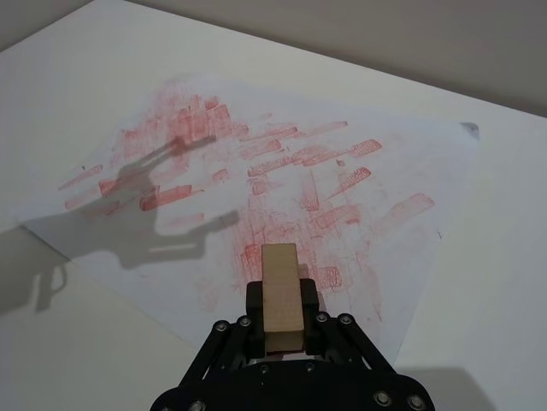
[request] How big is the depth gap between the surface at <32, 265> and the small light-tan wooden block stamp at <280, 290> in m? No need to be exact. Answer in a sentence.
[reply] The depth of the surface at <32, 265> minus the depth of the small light-tan wooden block stamp at <280, 290> comes out to 0.09 metres.
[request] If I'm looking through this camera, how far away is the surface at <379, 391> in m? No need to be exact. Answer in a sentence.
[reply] In camera coordinates, the surface at <379, 391> has a depth of 0.10 metres.
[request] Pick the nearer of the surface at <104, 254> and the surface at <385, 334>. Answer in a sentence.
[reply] Comparing the surface at <104, 254> and the surface at <385, 334>, the smaller distance from the camera belongs to the surface at <385, 334>.
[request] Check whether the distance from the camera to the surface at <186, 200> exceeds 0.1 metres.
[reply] Yes
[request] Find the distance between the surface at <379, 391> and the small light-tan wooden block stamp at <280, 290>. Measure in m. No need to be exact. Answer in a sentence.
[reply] In the real scene, the surface at <379, 391> and the small light-tan wooden block stamp at <280, 290> are separated by 0.07 metres, point to point.
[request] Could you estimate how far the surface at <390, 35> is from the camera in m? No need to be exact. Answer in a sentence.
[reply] The distance from the camera to the surface at <390, 35> comes out to 0.26 metres.
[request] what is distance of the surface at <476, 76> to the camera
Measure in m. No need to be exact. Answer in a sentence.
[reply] The camera sees the surface at <476, 76> at a depth of 0.24 metres.
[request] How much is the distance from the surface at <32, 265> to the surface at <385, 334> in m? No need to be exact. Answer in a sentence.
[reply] The distance from the surface at <32, 265> to the surface at <385, 334> is 0.25 metres.
